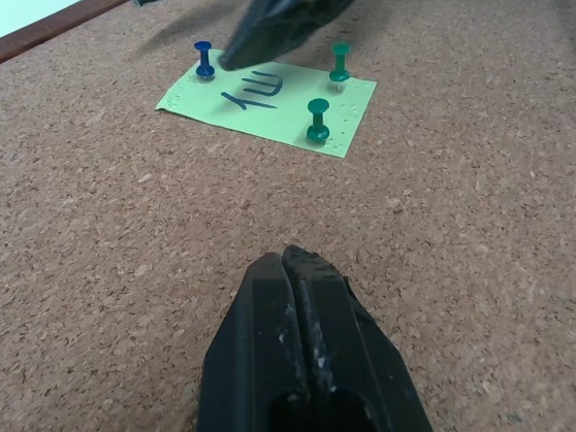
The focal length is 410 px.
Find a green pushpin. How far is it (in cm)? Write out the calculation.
Pixel: (318, 132)
Endpoints: (317, 99), (317, 141)
Size in the image = 141 − 99 = 42 px
True size ≈ 1.4 cm
Depth = focal length × true size ÷ size in the image = 410 × 1.4 ÷ 42 = 13.7 cm
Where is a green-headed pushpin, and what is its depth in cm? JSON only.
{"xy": [339, 75], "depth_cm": 16.2}
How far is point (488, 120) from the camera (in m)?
0.148
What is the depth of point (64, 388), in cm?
9.0
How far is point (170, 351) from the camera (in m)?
0.095
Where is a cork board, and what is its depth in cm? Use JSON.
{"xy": [96, 223], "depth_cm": 12.0}
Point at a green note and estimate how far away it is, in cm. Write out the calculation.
Pixel: (261, 99)
Endpoints: (182, 77), (361, 120)
Size in the image = √((361 − 182)² + (120 − 77)²) = 184 px
True size ≈ 7.5 cm
Depth = focal length × true size ÷ size in the image = 410 × 7.5 ÷ 184 = 16.7 cm
